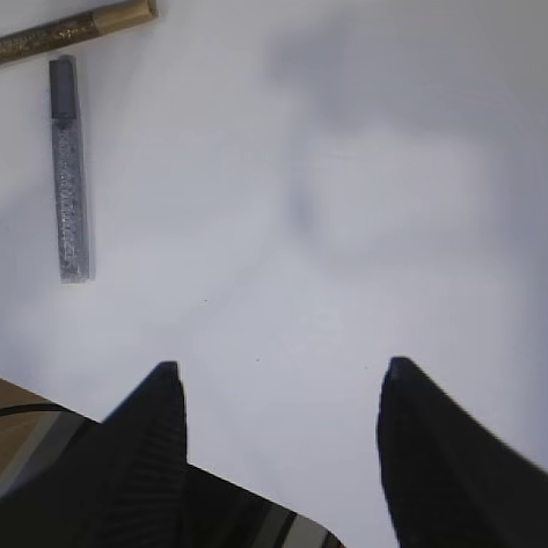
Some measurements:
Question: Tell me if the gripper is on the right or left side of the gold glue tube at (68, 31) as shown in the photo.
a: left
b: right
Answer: b

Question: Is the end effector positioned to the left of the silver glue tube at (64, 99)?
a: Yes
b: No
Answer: b

